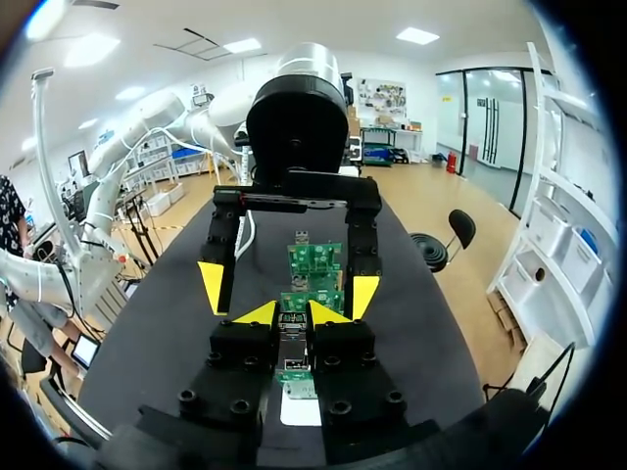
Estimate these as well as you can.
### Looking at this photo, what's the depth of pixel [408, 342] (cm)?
25.3 cm.

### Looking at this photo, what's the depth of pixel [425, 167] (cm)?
346.4 cm.

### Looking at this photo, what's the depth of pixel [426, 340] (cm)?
24.7 cm.

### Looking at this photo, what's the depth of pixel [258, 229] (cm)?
57.0 cm.

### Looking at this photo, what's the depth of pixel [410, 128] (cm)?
356.6 cm.

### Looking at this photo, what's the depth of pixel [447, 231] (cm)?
168.7 cm.

